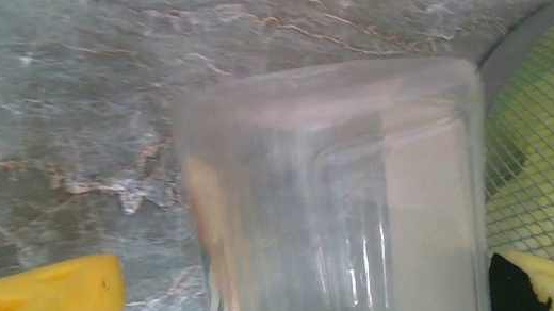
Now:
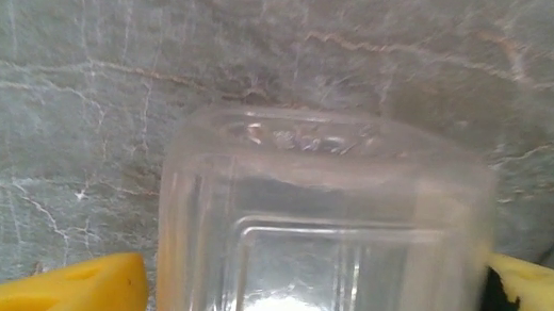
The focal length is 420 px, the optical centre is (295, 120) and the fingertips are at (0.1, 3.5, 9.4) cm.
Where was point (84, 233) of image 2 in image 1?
[40, 106]
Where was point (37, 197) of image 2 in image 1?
out of view
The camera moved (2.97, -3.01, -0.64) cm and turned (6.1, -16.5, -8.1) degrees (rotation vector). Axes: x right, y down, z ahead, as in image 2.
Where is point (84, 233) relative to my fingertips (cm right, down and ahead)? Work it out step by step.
In image 1: (40, 106)
Lens distortion: small
Corrected for the turn = (40, 106) rotated by (-6.1, 16.5, 8.1) degrees = (185, 126)
Disparity in y = 126 - 233 = -107 px
Pixels from centre = 126 - 120 = 6 px
Depth = (focal length × move down - pixels from centre × move ahead) / disparity = (420 × (-3.01) - 6 × (-0.64)) / (-107) = (-1264.2 - (-3.84)) / (-107) = -1260.36 / (-107) = 11.8 cm
Right of the camera = (x - centre x) × depth / focal length = (84 - 295) × 11.8 / 420 = -5.9 cm
Down from the camera = (y - centre y) × depth / focal length = (233 - 120) × 11.8 / 420 = 3.2 cm
Offset = (right, down, depth) - fingertips = (-5.9, 3.2, 11.8) - (0.1, 3.5, 9.4) = (-6.0, -0.3, 2.4) cm
Between the fingers? no
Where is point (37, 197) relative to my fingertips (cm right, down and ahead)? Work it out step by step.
In image 1: out of view, so can't triangulate
Estimated depth ≈ 11.3 cm
Right of the camera = (x - centre x) × depth / focal length = (37 - 295) × 11.3 / 420 = -6.9 cm
Down from the camera = (y - centre y) × depth / focal length = (197 - 120) × 11.3 / 420 = 2.1 cm
Offset = (right, down, depth) - fingertips = (-6.9, 2.1, 11.3) - (0.1, 3.5, 9.4) = (-7.0, -1.4, 1.9) cm
Between the fingers? no
